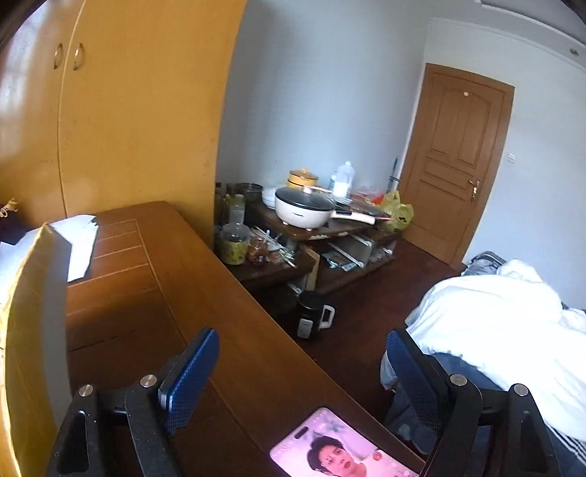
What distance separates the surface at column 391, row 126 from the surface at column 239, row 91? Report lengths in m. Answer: roughly 1.48 meters
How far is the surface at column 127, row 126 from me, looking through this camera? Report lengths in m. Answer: roughly 0.44 meters
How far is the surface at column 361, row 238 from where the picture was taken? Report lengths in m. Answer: roughly 1.61 meters
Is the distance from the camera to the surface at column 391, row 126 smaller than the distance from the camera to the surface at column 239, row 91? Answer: no
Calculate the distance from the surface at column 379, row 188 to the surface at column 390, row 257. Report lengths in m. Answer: roughly 0.73 meters
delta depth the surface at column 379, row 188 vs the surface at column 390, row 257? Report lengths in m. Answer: roughly 0.34 meters
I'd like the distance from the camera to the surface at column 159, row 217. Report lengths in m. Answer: roughly 0.50 meters
